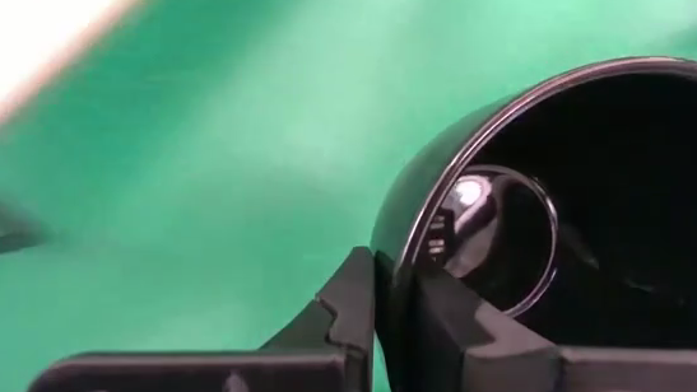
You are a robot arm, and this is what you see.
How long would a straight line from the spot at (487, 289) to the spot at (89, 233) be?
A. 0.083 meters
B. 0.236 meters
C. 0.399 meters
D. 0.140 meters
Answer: B. 0.236 meters
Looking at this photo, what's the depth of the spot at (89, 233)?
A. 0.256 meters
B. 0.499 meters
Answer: A. 0.256 meters
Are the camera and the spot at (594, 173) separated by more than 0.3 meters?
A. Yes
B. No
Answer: B. No
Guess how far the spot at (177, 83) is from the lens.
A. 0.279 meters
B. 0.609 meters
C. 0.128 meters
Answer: A. 0.279 meters
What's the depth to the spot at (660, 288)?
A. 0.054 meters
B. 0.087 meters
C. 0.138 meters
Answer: C. 0.138 meters
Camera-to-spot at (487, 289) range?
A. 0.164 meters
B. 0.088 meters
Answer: A. 0.164 meters
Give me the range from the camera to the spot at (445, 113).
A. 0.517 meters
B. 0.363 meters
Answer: B. 0.363 meters
